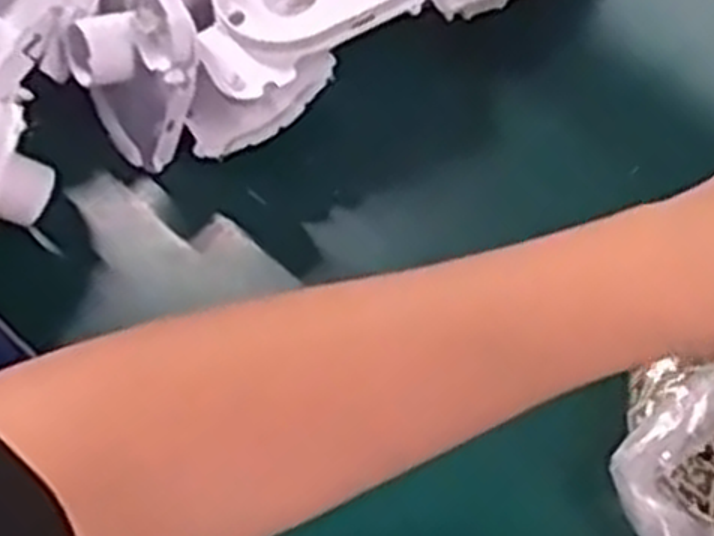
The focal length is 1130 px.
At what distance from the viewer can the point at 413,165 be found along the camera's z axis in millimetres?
489

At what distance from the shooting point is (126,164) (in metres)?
0.516

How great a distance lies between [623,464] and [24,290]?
273 millimetres

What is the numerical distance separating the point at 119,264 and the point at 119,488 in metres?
0.173

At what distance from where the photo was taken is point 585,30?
0.505m

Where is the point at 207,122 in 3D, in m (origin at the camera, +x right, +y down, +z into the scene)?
(-0.061, -0.063, 0.496)

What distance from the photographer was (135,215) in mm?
502

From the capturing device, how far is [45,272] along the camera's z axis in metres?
0.517

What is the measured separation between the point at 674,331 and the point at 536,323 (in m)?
0.040

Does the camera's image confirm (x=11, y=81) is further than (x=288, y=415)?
Yes

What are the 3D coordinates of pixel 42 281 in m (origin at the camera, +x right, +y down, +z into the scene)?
(-0.131, 0.004, 0.518)

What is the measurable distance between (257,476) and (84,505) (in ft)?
0.155

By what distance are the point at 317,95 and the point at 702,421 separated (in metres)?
0.220

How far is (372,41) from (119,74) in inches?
4.20

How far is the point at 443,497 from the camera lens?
1.366 feet

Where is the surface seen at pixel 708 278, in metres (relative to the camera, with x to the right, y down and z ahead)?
(0.101, 0.003, 0.314)

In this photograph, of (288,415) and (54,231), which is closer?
(288,415)

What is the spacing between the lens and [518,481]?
0.418 m

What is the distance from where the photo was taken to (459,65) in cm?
49.9

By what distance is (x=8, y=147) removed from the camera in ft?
1.535
